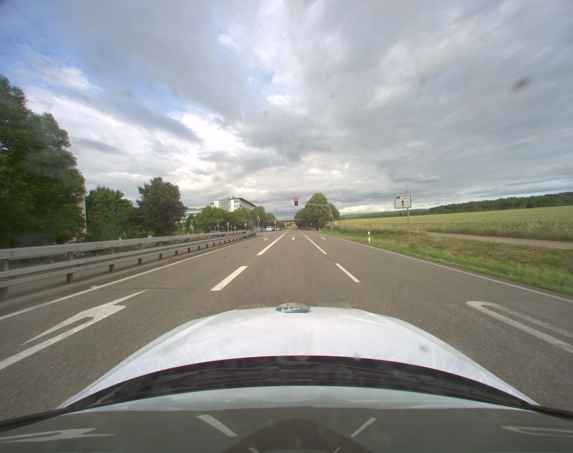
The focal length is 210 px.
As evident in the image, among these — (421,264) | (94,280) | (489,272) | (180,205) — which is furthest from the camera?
(180,205)

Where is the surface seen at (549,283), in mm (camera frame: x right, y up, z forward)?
(6274, -1397, 5206)

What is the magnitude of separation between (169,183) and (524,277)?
117 feet

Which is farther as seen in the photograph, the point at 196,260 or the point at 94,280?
the point at 196,260

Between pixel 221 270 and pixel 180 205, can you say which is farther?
pixel 180 205

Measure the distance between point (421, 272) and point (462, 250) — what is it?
7.55 meters

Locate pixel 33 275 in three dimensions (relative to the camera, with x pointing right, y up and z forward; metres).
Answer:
(-5.76, -1.10, 4.79)

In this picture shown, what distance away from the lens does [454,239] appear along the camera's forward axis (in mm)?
14082

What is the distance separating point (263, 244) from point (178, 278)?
12586 millimetres

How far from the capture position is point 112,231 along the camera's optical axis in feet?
72.6

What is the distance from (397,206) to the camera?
1422 cm

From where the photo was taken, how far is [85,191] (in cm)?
1699

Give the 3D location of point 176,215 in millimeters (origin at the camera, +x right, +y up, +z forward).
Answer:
(-16695, 1365, 31412)

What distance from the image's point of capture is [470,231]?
17492 millimetres

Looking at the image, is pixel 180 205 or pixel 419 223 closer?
pixel 419 223

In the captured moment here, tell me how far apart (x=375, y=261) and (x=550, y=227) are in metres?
12.3

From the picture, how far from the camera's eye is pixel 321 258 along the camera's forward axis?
32.3ft

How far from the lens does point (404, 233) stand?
66.8 feet

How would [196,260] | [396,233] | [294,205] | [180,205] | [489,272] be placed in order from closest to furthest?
[489,272], [196,260], [396,233], [180,205], [294,205]

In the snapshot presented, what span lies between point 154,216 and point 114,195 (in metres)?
26.1

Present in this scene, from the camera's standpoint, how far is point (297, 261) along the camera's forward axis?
930cm

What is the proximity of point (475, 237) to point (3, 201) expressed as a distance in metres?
31.2

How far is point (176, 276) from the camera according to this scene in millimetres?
6802
